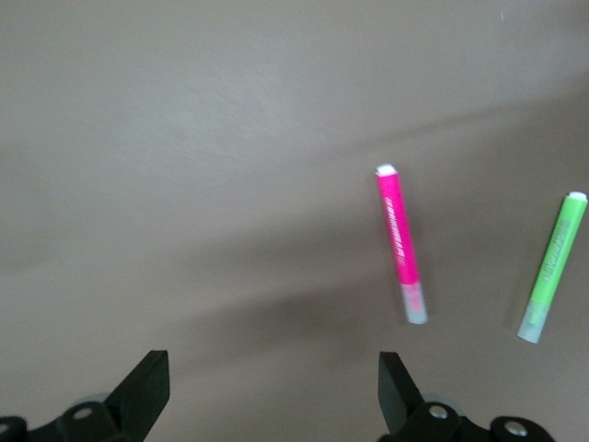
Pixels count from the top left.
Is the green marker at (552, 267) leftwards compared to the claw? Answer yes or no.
no
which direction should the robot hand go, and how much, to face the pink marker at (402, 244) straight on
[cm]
9.4 cm to the right, 3.6 cm up
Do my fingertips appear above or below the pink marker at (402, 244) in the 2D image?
below
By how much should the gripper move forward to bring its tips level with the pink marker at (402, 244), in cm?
12.4 cm
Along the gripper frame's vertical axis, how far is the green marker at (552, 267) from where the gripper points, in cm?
1.6 cm up
